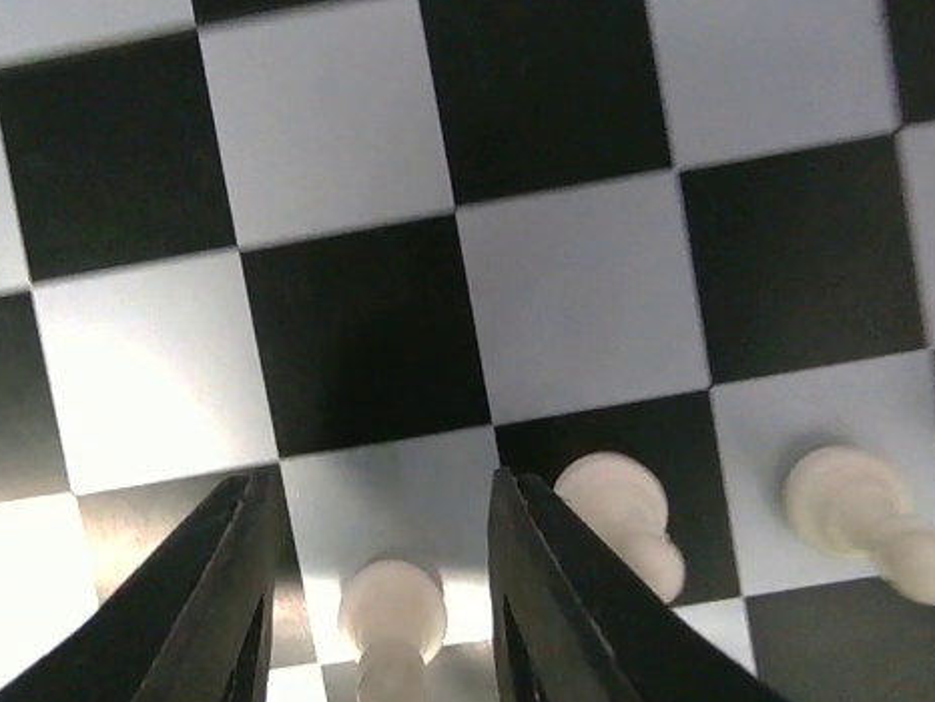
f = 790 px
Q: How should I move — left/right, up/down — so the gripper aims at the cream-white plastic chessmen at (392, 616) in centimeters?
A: 0.2 centimeters right; 2.0 centimeters down
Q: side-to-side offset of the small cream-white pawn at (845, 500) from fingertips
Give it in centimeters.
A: 6.2 centimeters right
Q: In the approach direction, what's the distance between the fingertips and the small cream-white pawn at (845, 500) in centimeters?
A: approximately 0.8 centimeters
